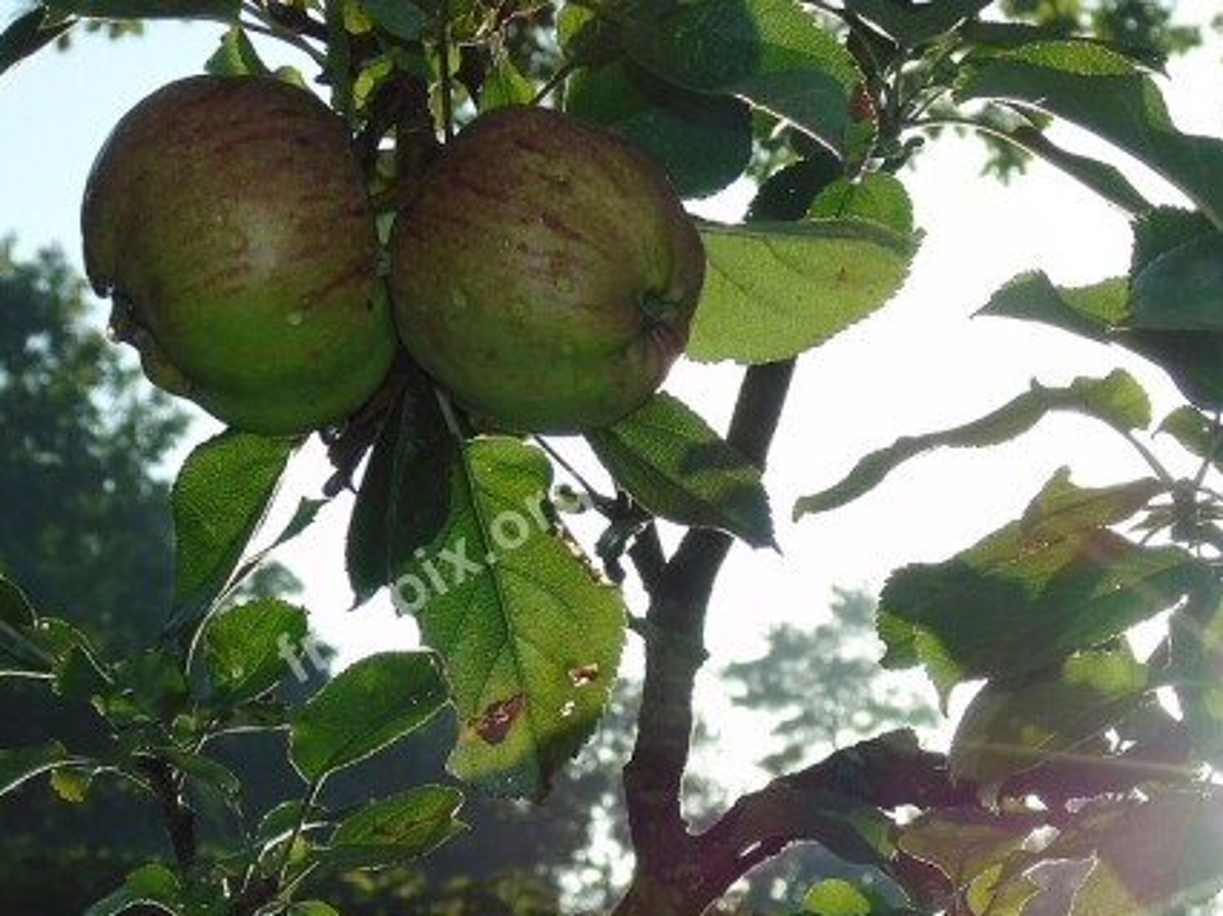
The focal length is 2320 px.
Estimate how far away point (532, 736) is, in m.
0.51
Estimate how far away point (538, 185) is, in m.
0.44
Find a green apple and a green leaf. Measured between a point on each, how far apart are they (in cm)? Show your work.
Green apple: at (242, 254), depth ≈ 43.2 cm
Green leaf: at (512, 621), depth ≈ 50.5 cm
Difference in the image plane ≈ 8.4 cm
Depth difference = 50.5 − 43.2 = 7.3 cm
Distance = √(difference in the image plane² + depth difference²) = √(8.4² + 7.3²) = 11.1 cm
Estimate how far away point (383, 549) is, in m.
0.48
